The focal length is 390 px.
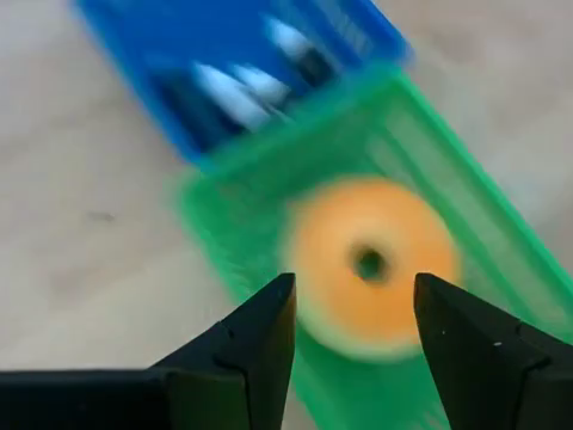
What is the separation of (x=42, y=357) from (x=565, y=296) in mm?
265

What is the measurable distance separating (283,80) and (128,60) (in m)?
0.087

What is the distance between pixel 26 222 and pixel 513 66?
0.301m

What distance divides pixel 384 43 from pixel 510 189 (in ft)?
0.382

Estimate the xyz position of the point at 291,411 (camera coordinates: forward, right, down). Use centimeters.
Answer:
(17.7, 0.3, 9.0)

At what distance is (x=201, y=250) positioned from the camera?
0.198 meters

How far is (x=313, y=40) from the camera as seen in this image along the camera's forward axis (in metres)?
0.216

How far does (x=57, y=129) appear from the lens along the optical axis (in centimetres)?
21.2

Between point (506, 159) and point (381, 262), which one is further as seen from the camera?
point (506, 159)

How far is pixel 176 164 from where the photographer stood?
0.690ft

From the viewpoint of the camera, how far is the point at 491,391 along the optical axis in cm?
6.5

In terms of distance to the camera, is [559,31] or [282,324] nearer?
[282,324]

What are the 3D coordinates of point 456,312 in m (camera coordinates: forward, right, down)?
(0.078, 0.036, 0.020)

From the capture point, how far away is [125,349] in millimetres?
182

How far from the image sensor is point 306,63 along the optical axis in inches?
8.45

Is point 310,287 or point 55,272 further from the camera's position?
point 55,272

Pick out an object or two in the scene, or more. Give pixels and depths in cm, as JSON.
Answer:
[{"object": "donut", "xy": [369, 263], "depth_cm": 16.6}]

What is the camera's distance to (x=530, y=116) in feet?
0.774
